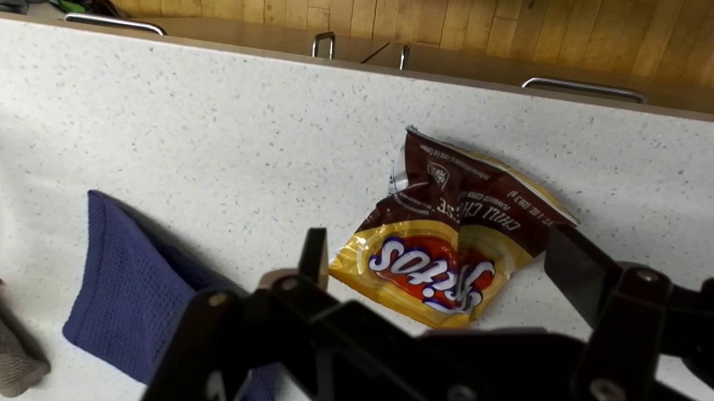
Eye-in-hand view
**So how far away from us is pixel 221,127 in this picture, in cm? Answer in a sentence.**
In camera coordinates, pixel 221,127 has a depth of 28.4 cm.

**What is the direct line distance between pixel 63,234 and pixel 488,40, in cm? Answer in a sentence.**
The direct distance between pixel 63,234 and pixel 488,40 works out to 97.4 cm.

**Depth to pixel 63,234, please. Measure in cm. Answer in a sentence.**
Pixel 63,234 is at a depth of 34.5 cm.

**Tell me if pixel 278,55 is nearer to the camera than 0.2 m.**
No.

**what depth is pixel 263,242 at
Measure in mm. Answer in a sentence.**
Pixel 263,242 sits 315 mm from the camera.

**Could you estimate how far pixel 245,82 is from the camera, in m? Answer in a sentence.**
Pixel 245,82 has a depth from the camera of 0.268 m.

